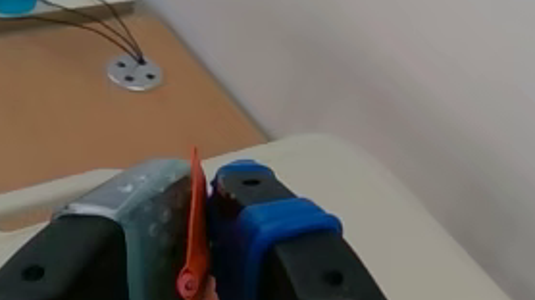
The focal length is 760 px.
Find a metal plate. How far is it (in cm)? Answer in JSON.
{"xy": [127, 74], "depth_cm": 99.0}
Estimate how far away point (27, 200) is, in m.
0.526
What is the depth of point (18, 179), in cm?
81.6
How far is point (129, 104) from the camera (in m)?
0.951
